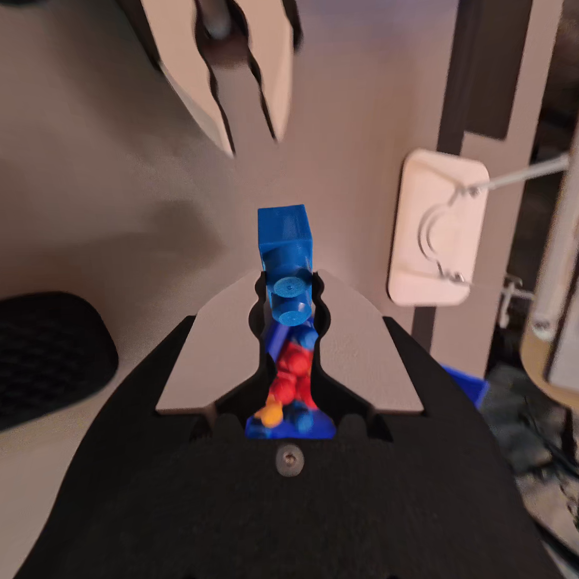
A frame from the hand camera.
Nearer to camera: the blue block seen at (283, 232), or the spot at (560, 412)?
It looks like the blue block seen at (283, 232) is nearer.
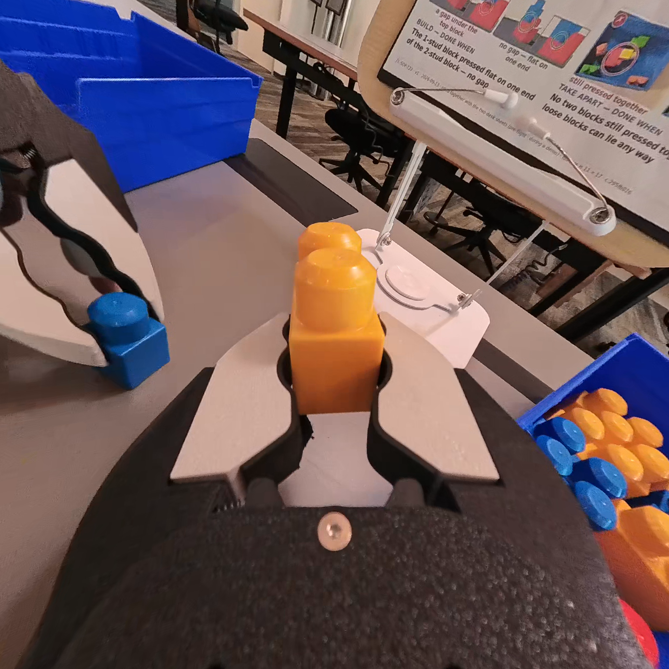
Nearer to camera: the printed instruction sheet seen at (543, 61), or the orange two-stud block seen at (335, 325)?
It looks like the orange two-stud block is nearer.
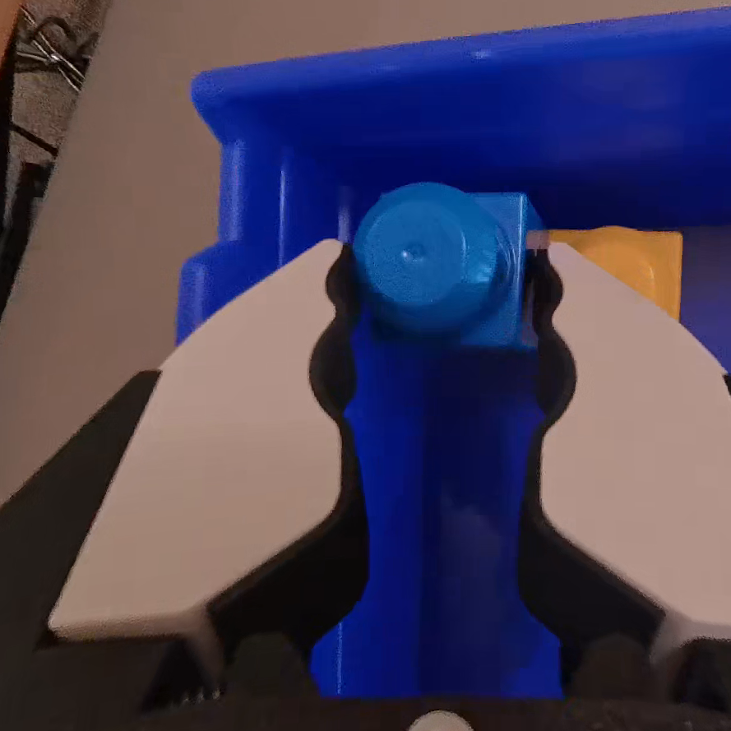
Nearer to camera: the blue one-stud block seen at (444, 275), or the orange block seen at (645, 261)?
It looks like the blue one-stud block is nearer.
